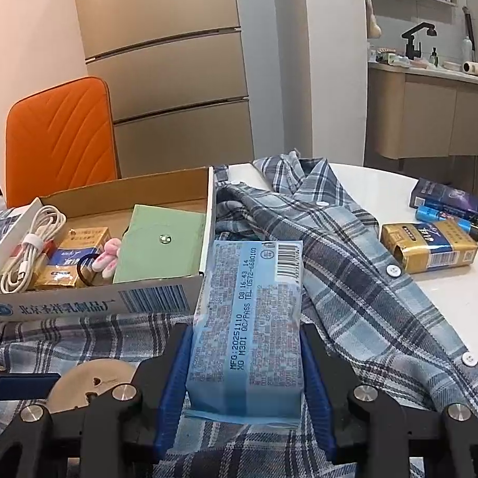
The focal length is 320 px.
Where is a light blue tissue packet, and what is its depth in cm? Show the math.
Location: (250, 325)
Edge pixels: (193, 326), (298, 329)
Apparent size = √((298 - 193)² + (329 - 326)²) = 105 px
Real size ≈ 3.8 cm
Depth = focal length · real size / apparent size = 320 · 3.8 / 105 = 11.6 cm
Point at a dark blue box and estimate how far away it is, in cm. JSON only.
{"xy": [448, 200], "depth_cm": 31.2}
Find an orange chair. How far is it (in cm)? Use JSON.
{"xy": [56, 142], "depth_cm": 60.0}
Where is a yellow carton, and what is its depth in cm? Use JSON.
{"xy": [427, 252], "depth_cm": 23.8}
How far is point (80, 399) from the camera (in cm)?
15.4
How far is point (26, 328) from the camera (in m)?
0.224
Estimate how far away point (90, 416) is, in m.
0.065
